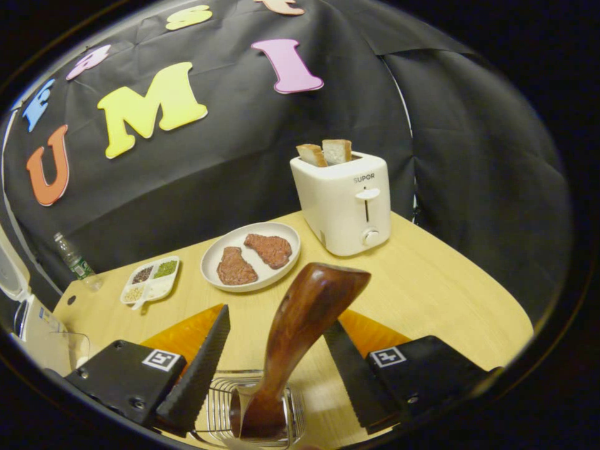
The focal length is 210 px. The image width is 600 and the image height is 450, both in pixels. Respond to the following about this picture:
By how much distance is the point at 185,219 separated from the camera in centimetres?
53.7

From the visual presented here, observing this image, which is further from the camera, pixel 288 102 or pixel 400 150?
pixel 400 150

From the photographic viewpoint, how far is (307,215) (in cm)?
41.8

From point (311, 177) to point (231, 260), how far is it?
0.23 m

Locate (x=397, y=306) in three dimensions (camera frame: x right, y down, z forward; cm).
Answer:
(12.7, 11.4, 21.6)

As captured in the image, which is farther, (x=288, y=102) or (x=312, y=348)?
(x=288, y=102)

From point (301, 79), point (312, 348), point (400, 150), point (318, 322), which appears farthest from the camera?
point (400, 150)

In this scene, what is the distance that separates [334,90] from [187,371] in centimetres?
76.8

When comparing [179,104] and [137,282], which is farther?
[179,104]

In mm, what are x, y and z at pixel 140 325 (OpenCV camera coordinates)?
(-277, 207, 231)

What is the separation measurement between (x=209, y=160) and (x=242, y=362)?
543 mm

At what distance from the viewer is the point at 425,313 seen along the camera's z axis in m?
0.19

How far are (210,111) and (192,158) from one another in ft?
0.55

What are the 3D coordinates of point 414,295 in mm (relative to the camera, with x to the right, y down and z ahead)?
(157, 103, 222)

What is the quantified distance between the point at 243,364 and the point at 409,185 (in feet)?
2.88

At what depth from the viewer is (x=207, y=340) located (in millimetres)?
83

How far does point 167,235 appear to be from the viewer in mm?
534

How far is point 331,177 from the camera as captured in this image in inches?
9.91

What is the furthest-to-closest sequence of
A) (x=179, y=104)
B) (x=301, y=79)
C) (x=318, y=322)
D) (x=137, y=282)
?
(x=301, y=79) → (x=179, y=104) → (x=137, y=282) → (x=318, y=322)

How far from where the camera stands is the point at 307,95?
0.51 m

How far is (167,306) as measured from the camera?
0.915 ft

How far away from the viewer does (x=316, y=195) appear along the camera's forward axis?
0.959ft

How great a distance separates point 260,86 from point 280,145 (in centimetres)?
22.9
